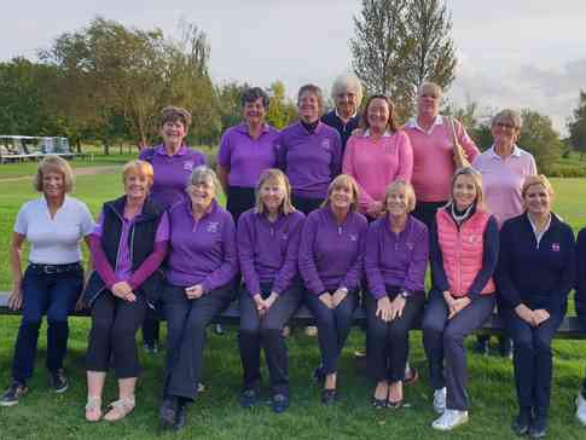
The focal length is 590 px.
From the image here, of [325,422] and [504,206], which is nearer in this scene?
[325,422]

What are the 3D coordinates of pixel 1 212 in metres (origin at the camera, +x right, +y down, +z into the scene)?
(-4.98, -0.14, 10.55)

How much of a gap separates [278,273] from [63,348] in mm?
1573

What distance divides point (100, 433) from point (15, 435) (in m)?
0.48

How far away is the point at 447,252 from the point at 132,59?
41.6 m

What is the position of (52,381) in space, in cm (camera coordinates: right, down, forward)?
(-165, 111, 422)

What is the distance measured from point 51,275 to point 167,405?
53.6 inches

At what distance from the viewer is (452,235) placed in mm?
4058

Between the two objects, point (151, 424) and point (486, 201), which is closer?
point (151, 424)

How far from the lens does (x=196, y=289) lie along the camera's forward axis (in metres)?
4.13

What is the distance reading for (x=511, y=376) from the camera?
14.2 feet

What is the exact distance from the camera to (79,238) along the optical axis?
14.3ft

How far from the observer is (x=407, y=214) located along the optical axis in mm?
4251

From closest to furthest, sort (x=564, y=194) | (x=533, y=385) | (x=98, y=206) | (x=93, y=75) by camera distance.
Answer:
(x=533, y=385), (x=98, y=206), (x=564, y=194), (x=93, y=75)

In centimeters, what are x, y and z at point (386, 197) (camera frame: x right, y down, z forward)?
(66, -16, 412)

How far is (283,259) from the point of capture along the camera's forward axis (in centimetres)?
430

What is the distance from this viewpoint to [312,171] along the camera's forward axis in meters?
4.85

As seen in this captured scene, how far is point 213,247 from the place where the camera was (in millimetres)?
4248

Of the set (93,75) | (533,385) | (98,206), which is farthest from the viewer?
(93,75)

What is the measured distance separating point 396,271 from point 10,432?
263cm

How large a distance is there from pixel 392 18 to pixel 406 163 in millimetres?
28015

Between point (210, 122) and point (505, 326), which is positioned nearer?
point (505, 326)

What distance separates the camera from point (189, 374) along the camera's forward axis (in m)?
3.81
